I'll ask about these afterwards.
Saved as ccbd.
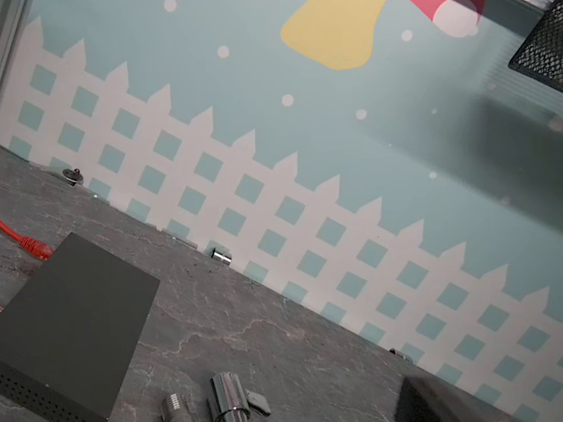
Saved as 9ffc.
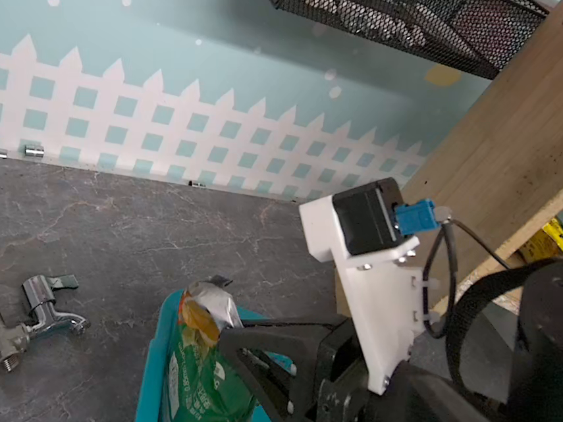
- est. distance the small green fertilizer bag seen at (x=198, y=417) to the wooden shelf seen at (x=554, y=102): 43.2 cm
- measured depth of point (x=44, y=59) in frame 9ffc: 50.6 cm
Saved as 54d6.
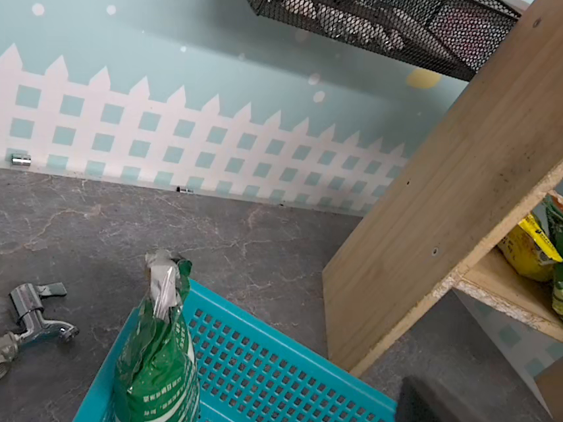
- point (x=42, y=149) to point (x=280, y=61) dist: 38.3 cm
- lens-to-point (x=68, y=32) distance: 50.0 cm
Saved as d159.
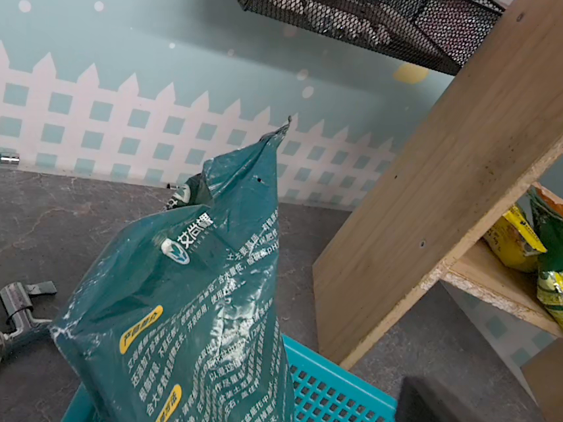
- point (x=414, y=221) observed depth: 56.7 cm
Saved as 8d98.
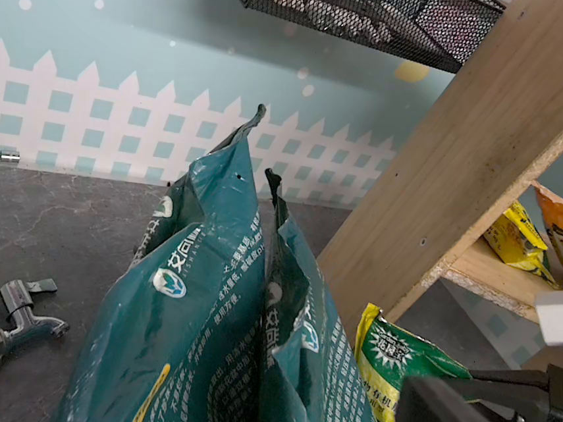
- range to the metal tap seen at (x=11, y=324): 40.4 cm
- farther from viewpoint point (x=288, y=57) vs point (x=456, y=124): point (x=288, y=57)
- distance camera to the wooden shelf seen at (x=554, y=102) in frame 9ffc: 49.3 cm
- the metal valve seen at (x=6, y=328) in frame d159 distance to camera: 41.1 cm
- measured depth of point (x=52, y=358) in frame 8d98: 41.9 cm
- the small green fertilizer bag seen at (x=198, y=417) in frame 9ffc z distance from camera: 30.0 cm
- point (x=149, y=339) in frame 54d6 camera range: 30.4 cm
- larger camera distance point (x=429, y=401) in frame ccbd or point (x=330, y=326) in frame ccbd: point (x=330, y=326) in frame ccbd
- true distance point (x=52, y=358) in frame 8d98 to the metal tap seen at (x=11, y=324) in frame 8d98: 5.2 cm
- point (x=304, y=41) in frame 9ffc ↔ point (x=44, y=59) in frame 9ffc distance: 37.4 cm
